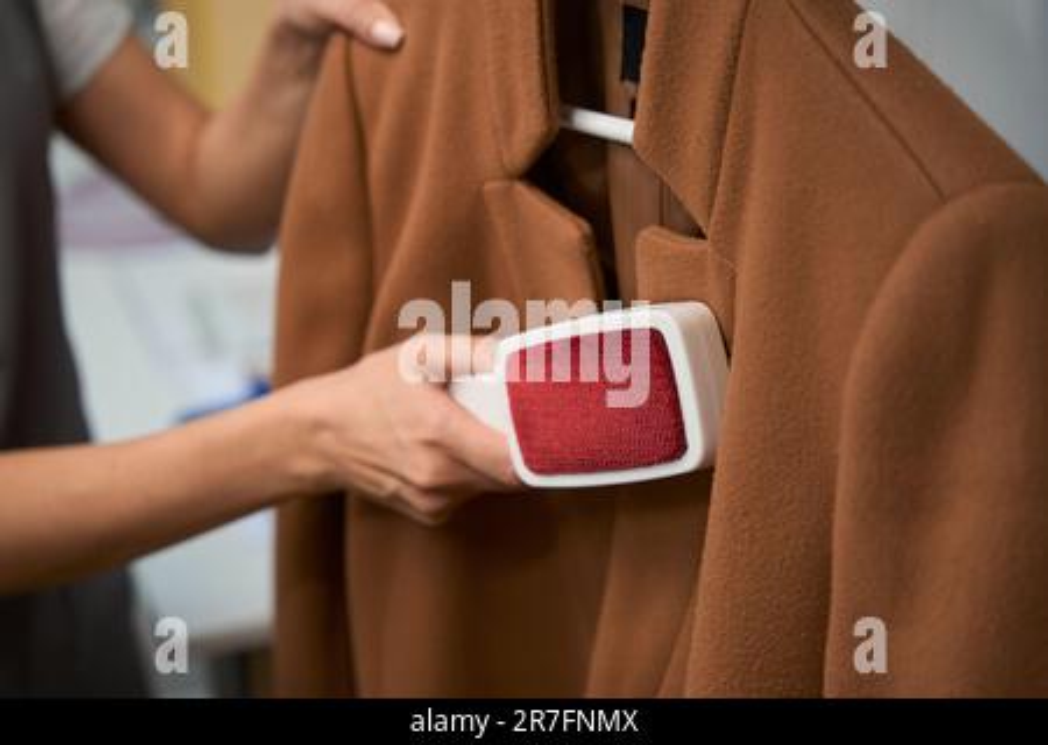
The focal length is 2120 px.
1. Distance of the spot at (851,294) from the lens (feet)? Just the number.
3.9
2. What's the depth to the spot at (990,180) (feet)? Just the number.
3.7
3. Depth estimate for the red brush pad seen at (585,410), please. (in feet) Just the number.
4.3
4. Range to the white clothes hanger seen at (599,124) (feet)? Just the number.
4.4
